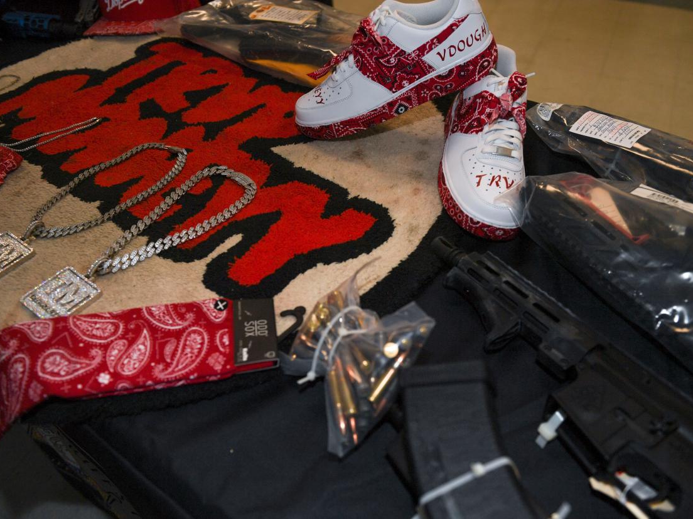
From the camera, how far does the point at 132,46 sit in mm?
1448

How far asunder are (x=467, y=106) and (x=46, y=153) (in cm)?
86

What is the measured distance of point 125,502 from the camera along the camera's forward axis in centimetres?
84

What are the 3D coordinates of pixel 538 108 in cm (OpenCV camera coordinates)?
(39, -30, 108)

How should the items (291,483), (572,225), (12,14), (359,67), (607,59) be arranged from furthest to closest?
(607,59) > (12,14) > (359,67) > (572,225) > (291,483)

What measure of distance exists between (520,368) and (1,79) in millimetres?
1393

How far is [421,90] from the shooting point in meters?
1.00

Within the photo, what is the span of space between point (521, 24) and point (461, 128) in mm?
1374

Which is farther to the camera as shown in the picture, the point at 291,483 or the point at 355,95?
the point at 355,95

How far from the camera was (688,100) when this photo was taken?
1.70 m

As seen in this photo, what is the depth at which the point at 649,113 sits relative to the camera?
1.65 meters

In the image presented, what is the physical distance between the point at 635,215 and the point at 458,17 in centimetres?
45

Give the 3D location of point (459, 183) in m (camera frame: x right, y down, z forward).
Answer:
(0.19, -0.13, 0.91)

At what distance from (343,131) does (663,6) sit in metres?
1.88

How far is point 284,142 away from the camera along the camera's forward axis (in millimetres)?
1127

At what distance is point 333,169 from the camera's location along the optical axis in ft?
3.49

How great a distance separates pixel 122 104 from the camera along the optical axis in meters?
1.26

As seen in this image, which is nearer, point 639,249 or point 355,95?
point 639,249

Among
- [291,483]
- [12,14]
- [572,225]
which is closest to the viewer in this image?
[291,483]

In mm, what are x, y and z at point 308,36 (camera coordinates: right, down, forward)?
(-93, -552, 1337)

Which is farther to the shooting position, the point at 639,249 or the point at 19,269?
the point at 19,269

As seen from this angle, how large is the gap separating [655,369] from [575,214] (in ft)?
0.78

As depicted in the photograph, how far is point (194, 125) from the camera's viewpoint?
118 cm
